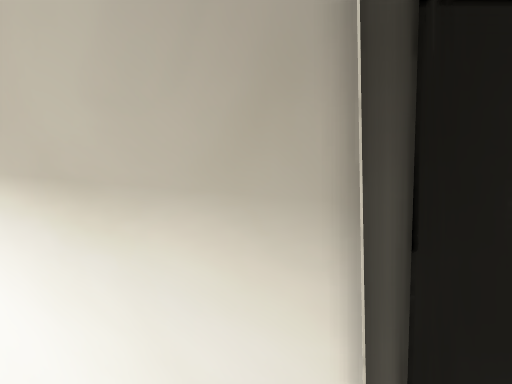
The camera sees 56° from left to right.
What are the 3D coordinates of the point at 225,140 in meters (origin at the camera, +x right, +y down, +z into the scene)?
(-0.032, -0.054, 0.510)

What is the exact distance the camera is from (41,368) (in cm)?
70.7

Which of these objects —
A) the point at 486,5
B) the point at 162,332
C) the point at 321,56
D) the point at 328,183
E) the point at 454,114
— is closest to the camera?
the point at 486,5

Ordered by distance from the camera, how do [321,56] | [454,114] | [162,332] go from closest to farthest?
1. [454,114]
2. [321,56]
3. [162,332]

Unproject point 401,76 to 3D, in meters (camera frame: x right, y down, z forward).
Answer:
(0.153, -0.121, 0.508)

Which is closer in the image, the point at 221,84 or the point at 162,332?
the point at 221,84

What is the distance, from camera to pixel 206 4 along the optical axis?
458 mm

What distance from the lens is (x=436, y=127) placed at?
383 millimetres

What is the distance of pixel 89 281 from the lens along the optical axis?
0.623 meters

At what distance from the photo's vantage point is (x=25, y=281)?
2.113 feet

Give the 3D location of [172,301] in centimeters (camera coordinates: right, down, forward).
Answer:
(-10.5, 13.8, 61.1)

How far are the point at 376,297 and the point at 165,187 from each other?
303 millimetres

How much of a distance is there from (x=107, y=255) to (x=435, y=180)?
40.0cm

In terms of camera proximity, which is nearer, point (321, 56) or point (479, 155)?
point (479, 155)

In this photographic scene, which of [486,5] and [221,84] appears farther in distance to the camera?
[221,84]

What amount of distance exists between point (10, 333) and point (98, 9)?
1.568 ft

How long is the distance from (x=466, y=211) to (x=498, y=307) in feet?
0.248

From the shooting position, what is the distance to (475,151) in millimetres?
256

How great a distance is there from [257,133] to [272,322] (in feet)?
0.791

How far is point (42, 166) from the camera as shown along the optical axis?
56.6cm

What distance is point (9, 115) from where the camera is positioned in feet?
1.793

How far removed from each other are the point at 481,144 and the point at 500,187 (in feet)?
0.128

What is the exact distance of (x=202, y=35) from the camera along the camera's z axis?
1.542 feet
